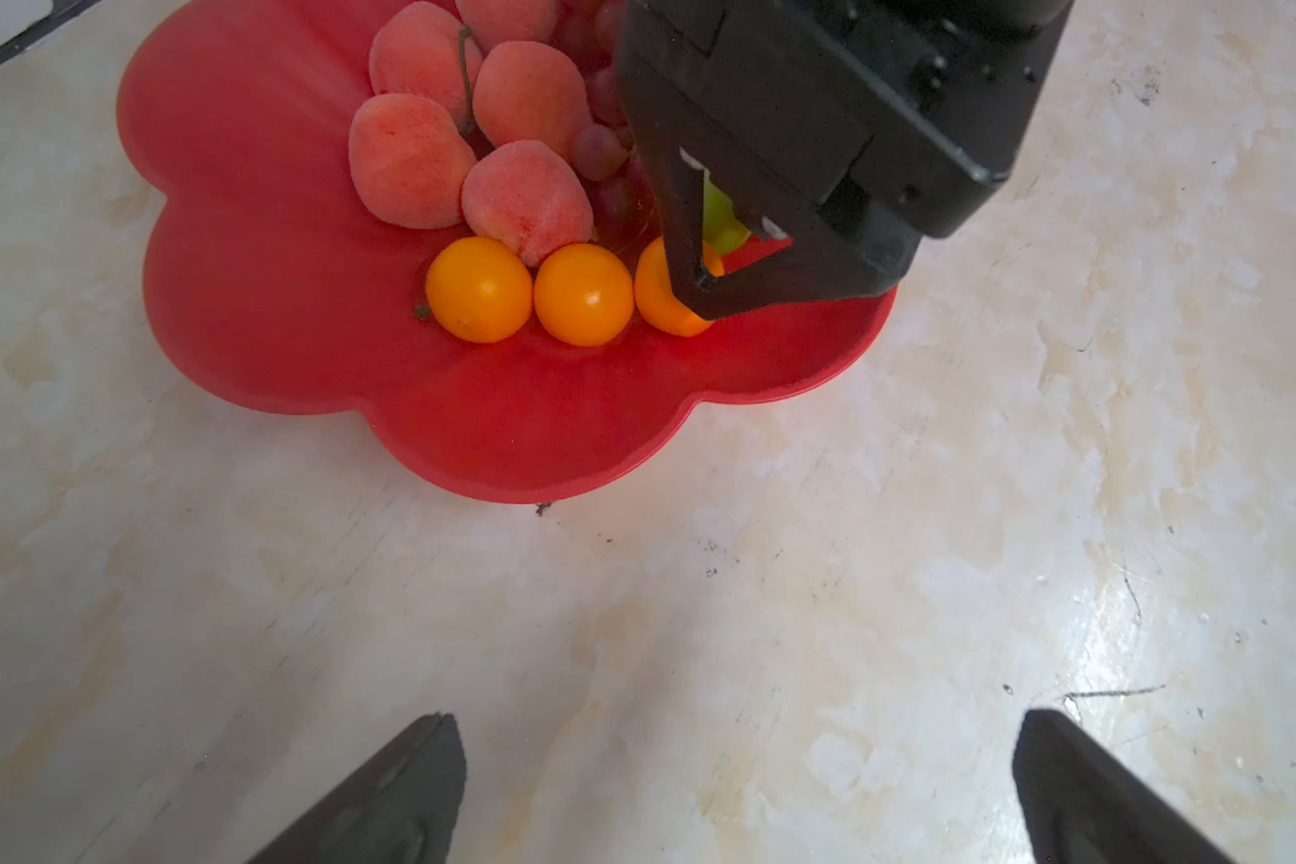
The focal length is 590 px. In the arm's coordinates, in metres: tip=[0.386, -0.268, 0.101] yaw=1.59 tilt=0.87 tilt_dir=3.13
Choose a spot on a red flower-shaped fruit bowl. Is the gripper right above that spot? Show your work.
Red flower-shaped fruit bowl: at (266, 307)
Going straight down, the gripper lands at: (716, 719)
Gap right in the picture ≈ -0.135 m
Gap up in the picture ≈ 0.105 m
Picture right, in the arm's axes = (cos(yaw), sin(yaw)) = (cos(1.59), sin(1.59)) = (-0.019, 1.000)
Picture up, in the arm's axes = (-sin(yaw), cos(yaw)) = (-1.000, -0.019)
Move = gap right × picture right + gap up × picture up = -0.135 × (-0.019, 1.000) + 0.105 × (-1.000, -0.019) = (-0.102, -0.137) m
Goal = tip + move = (0.386, -0.268) + (-0.102, -0.137) = (0.284, -0.405) m
Length of the move = √((-0.102)² + (-0.137)²) = 0.171 m
Lined up (within 0.02 m)? 0.171 ≥ 0.02, so no
